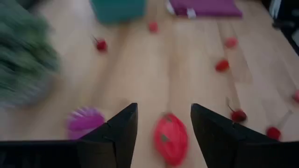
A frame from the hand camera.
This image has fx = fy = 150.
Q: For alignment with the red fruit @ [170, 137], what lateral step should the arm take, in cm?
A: 1.6 cm right
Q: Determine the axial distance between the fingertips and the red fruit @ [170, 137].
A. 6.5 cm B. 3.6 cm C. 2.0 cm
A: A
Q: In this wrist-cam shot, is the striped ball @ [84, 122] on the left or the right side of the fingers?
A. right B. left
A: B
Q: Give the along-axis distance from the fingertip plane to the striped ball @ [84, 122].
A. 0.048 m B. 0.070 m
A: B
